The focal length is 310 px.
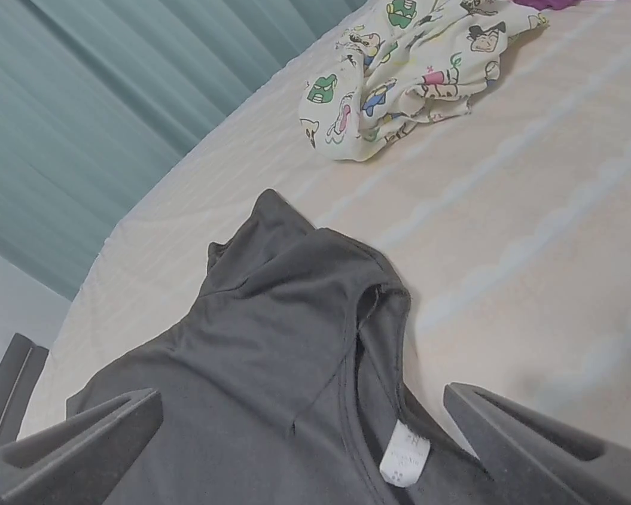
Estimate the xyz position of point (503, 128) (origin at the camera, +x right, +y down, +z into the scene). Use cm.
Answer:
(16.1, -10.3, 23.0)

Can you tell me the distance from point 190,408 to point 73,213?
201.6 cm

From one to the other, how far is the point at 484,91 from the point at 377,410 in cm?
30.2

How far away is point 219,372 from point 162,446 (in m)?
0.099

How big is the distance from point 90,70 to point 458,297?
1.763 metres

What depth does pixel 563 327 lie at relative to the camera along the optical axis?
0.133m

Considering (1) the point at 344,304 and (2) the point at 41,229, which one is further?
(2) the point at 41,229

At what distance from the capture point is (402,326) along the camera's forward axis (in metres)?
0.178

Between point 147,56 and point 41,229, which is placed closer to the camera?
point 147,56

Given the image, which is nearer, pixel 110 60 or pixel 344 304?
pixel 344 304

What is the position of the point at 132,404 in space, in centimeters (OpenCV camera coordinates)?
(-5.2, 4.5, 7.6)

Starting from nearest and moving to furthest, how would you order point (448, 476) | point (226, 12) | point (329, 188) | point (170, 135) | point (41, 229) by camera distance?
1. point (448, 476)
2. point (329, 188)
3. point (226, 12)
4. point (170, 135)
5. point (41, 229)

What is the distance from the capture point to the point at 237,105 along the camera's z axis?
140.8 centimetres

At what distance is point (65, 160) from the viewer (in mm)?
1400

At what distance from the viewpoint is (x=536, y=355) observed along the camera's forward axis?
13.5 centimetres

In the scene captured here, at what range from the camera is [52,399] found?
55.4cm

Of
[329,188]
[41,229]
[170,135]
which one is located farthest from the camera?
[41,229]

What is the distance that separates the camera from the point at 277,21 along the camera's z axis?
1.183 metres

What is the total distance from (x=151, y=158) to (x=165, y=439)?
1610 millimetres

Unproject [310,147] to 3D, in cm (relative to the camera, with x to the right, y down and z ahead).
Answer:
(-0.7, -15.2, 43.5)

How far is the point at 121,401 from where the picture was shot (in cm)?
7.6

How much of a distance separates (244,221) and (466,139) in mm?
299

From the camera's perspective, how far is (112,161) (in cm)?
147.0
